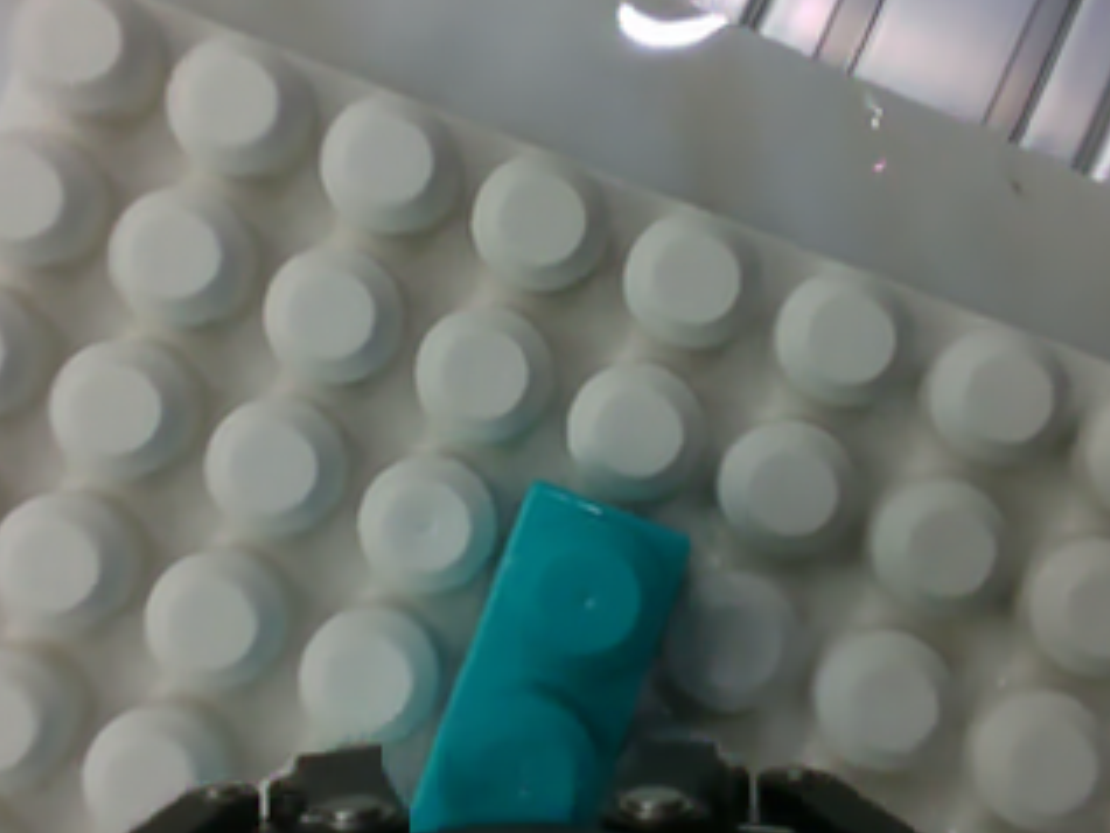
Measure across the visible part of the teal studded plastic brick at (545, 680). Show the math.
True size ≈ 3.1 cm
Edge pixels: (470, 653), (631, 712)
Size in the image = √((631 − 470)² + (712 − 653)²) = 171 px
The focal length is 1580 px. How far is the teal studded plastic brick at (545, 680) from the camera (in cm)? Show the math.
Distance = focal length × true size / size in the image = 1580 × 3.1 / 171 = 28.6 cm
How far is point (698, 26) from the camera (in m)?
0.349
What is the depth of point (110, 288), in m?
0.318
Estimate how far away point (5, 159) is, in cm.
30.8
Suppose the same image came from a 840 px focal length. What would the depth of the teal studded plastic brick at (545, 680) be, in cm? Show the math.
Distance = focal length × true size / size in the image = 840 × 3.1 / 171 = 15.2 cm
